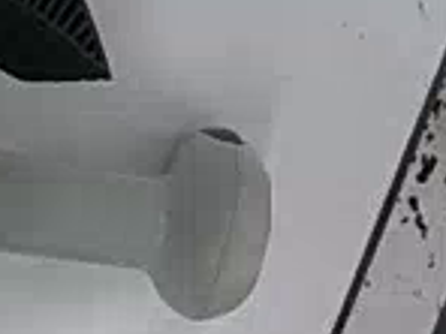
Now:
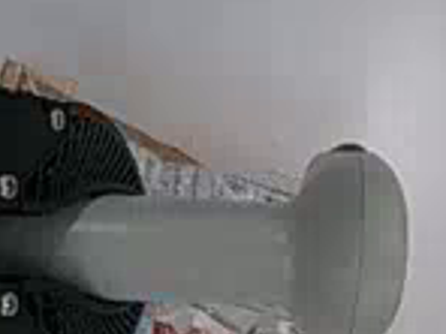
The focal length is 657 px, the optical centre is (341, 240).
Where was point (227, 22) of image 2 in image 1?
out of view
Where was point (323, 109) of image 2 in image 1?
out of view
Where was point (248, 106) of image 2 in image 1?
out of view
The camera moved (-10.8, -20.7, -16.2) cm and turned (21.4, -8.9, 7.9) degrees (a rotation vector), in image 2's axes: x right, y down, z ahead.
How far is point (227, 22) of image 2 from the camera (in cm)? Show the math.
Same point in image 1: out of view, so can't triangulate
Estimated depth ~ 35.3 cm
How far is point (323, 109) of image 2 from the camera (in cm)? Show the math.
Same point in image 1: out of view, so can't triangulate
Estimated depth ~ 39.0 cm
